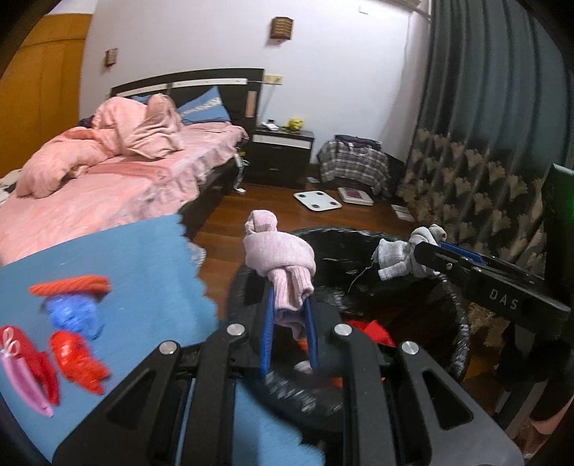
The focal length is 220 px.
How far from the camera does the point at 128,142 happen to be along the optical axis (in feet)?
2.414

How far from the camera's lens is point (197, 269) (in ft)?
1.034

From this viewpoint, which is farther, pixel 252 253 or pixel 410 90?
pixel 410 90

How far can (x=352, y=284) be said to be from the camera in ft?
1.368

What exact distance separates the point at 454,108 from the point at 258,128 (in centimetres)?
154.8

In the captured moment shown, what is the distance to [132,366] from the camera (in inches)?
6.26

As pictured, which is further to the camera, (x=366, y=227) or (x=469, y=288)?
(x=366, y=227)

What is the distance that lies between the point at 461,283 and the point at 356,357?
0.105 m

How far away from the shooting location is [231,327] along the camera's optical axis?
0.075m

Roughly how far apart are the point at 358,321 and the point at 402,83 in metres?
2.198

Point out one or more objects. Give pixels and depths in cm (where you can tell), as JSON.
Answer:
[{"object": "black trash bin", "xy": [456, 315], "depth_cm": 22.8}, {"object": "blue crumpled bag", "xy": [74, 314]}, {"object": "knotted pink sock", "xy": [278, 258], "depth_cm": 12.0}, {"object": "blue table", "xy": [136, 258], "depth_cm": 28.9}, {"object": "pink pouch", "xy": [25, 380]}, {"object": "red rag", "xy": [40, 362]}]

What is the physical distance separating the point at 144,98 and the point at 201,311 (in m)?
2.471

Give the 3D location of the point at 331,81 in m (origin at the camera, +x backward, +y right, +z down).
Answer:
(-1.626, 0.388, -1.396)

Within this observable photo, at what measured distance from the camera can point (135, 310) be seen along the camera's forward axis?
0.216m

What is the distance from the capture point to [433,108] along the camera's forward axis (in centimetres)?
127.7

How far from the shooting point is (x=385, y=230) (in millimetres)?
1493

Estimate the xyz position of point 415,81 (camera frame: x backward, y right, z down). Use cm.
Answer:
(-148.8, 123.2, -149.5)

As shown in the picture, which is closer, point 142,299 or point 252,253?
point 252,253
